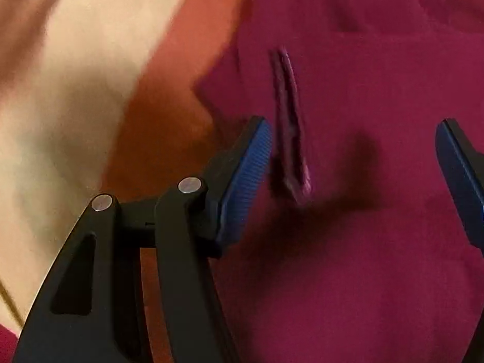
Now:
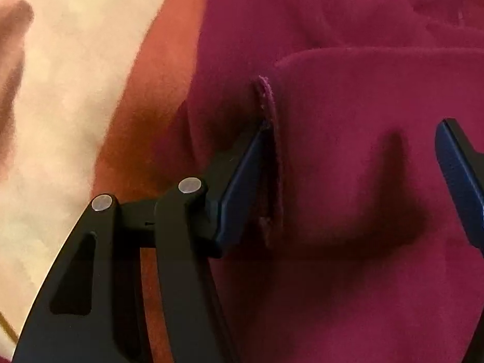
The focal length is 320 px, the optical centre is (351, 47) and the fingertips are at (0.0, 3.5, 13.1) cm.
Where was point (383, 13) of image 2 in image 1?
[399, 2]
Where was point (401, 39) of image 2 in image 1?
[411, 26]
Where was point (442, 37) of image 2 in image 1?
[441, 31]
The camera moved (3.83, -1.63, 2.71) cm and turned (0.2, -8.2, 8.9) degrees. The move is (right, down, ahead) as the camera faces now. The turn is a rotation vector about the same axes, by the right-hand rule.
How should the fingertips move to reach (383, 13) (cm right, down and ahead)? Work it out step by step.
Match in image 1: (399, 2)
Lens distortion: small
Corrected for the turn = (399, 2) rotated by (-0.2, 8.2, -8.9) degrees = (439, -9)
Parallax in x = 439 − 383 = 56 px
Pixels from centre = 439 − 351 = 88 px
Depth = (focal length × move right − pixels from centre × move ahead) / parallax = (320 × 3.83 − 88 × 2.71) / 56 = (1225.6 − 238.48) / 56 = 987.12 / 56 = 17.6 cm
Right of the camera = (x − centre x) × depth / focal length = (383 − 351) × 17.6 / 320 = 1.8 cm
Down from the camera = (y − centre y) × depth / focal length = (13 − 47) × 17.6 / 320 = -1.9 cm
Offset = (right, down, depth) − fingertips = (1.8, -1.9, 17.6) − (0.0, 3.5, 13.1) = (1.8, -5.4, 4.5) cm
Between the fingers? no
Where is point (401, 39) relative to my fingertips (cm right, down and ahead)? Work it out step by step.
Match in image 1: (411, 26)
Lens distortion: small
Corrected for the turn = (411, 26) rotated by (-0.2, 8.2, -8.9) degrees = (456, 13)
Parallax in x = 456 − 401 = 55 px
Pixels from centre = 456 − 351 = 105 px
Depth = (focal length × move right − pixels from centre × move ahead) / parallax = (320 × 3.83 − 105 × 2.71) / 55 = (1225.6 − 284.55) / 55 = 941.05 / 55 = 17.1 cm
Right of the camera = (x − centre x) × depth / focal length = (401 − 351) × 17.1 / 320 = 2.7 cm
Down from the camera = (y − centre y) × depth / focal length = (39 − 47) × 17.1 / 320 = -0.4 cm
Offset = (right, down, depth) − fingertips = (2.7, -0.4, 17.1) − (0.0, 3.5, 13.1) = (2.7, -3.9, 4.0) cm
Between the fingers? no
